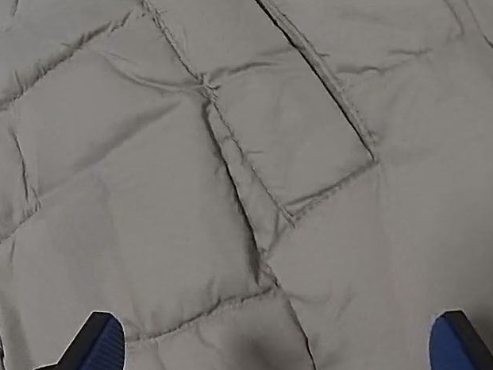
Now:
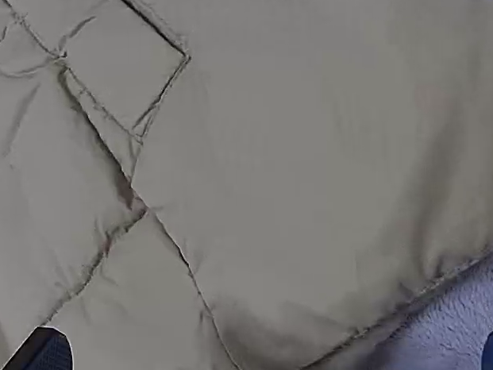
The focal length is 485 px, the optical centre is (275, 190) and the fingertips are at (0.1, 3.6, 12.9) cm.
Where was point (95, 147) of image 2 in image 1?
[232, 205]
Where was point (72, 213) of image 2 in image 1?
[179, 260]
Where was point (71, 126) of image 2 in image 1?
[207, 172]
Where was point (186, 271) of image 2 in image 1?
[309, 363]
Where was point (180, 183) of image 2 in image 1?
[334, 284]
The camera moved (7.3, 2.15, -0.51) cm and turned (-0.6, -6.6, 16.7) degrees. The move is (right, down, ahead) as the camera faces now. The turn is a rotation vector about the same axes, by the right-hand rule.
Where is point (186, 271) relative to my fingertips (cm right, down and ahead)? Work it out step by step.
In image 1: (309, 363)
Lens distortion: small
Without the rotation = (309, 363) rotated by (0.6, 6.6, -16.7) degrees = (414, 335)
Disparity in x = 414 - 186 = 228 px
Pixels from centre = 414 - 275 = 139 px
Depth = (focal length * move right - pixels from centre * move ahead) / disparity = (485 * 7.3 - 139 * (-0.51)) / 228 = (3540.5 - (-70.89)) / 228 = 3611.39 / 228 = 15.8 cm
Right of the camera = (x - centre x) * depth / focal length = (186 - 275) * 15.8 / 485 = -2.9 cm
Down from the camera = (y - centre y) * depth / focal length = (271 - 190) * 15.8 / 485 = 2.6 cm
Offset = (right, down, depth) - fingertips = (-2.9, 2.6, 15.8) - (0.1, 3.6, 12.9) = (-3.0, -1.0, 2.9) cm
Between the fingers? no
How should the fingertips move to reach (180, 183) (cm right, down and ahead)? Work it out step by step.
In image 1: (334, 284)
Lens distortion: small
Without the rotation = (334, 284) rotated by (0.6, 6.6, -16.7) degrees = (415, 251)
Disparity in x = 415 - 180 = 235 px
Pixels from centre = 415 - 275 = 140 px
Depth = (focal length * move right - pixels from centre * move ahead) / disparity = (485 * 7.3 - 140 * (-0.51)) / 235 = (3540.5 - (-71.4)) / 235 = 3611.9 / 235 = 15.4 cm
Right of the camera = (x - centre x) * depth / focal length = (180 - 275) * 15.4 / 485 = -3.0 cm
Down from the camera = (y - centre y) * depth / focal length = (183 - 190) * 15.4 / 485 = -0.2 cm
Offset = (right, down, depth) - fingertips = (-3.0, -0.2, 15.4) - (0.1, 3.6, 12.9) = (-3.1, -3.8, 2.5) cm
Between the fingers? no
